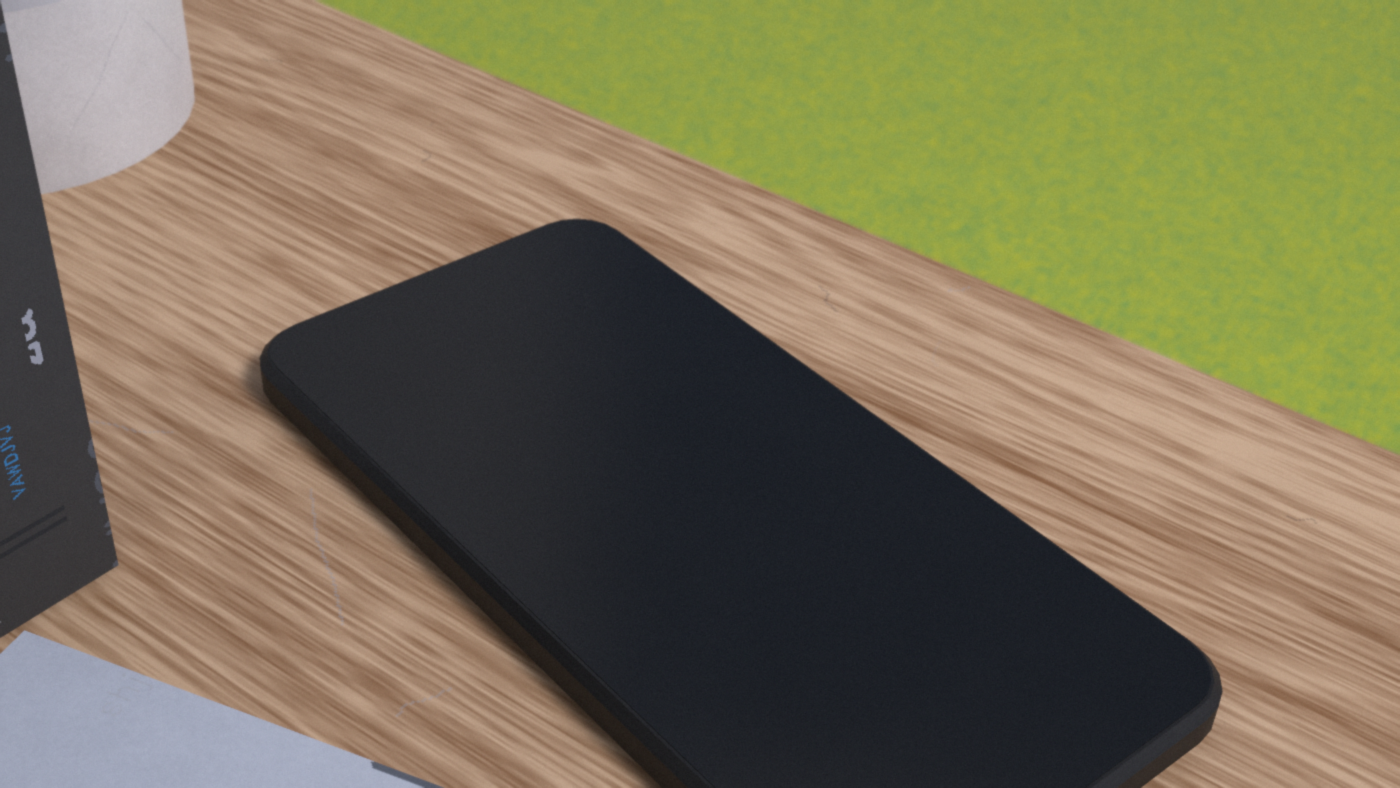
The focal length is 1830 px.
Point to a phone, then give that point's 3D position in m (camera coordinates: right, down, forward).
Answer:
(726, 536), at (0.004, 0.022, 0.286)

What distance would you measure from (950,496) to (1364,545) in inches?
2.77

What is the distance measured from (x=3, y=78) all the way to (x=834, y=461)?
14.0cm

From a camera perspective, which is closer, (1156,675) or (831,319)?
(1156,675)

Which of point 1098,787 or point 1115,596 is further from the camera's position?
point 1115,596

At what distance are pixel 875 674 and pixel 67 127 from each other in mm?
204

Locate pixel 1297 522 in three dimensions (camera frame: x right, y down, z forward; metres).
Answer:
(0.100, 0.022, 0.307)

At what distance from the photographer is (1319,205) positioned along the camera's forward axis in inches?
86.47

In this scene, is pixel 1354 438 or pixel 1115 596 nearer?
pixel 1115 596

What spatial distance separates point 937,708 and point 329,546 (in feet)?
0.329

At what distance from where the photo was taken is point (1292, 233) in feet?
7.034

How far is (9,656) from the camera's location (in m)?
0.234

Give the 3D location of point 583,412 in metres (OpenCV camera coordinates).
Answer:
(-0.020, 0.003, 0.308)

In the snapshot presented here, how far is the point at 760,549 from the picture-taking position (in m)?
0.284

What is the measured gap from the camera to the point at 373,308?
32.9 cm

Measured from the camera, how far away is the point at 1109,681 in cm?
26.5

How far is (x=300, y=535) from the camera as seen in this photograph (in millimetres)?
294

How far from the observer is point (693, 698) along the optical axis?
0.849ft
